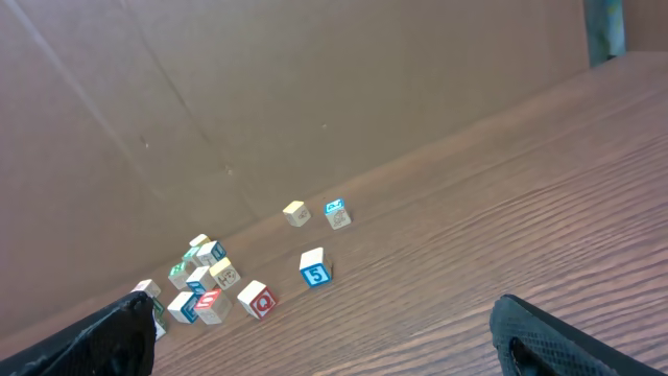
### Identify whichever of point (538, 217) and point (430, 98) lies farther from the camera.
point (430, 98)

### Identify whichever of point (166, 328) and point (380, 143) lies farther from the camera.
point (380, 143)

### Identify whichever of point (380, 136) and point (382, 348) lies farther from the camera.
point (380, 136)

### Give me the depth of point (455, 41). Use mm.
551

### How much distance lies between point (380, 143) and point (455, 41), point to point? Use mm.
206

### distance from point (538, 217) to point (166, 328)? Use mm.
492

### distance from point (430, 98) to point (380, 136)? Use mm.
107

